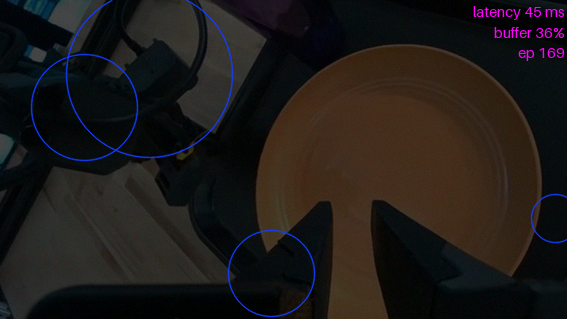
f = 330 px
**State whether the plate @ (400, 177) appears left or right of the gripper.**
right

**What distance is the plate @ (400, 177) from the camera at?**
31.2 centimetres

